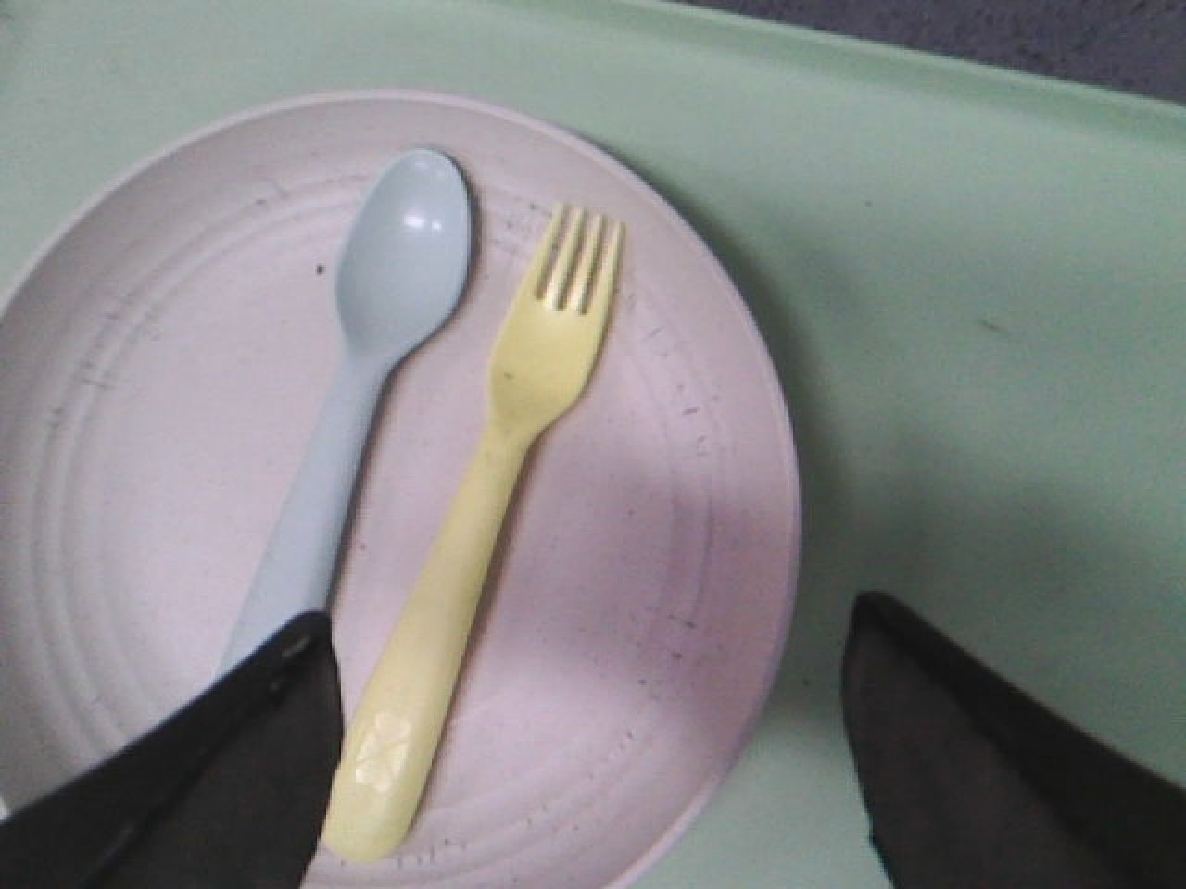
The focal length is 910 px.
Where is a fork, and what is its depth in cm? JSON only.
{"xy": [553, 328], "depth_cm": 22.6}
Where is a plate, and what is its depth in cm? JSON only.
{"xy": [171, 325], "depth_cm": 23.5}
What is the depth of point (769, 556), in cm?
20.1
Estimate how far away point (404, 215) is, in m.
0.226
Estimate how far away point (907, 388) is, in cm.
22.9
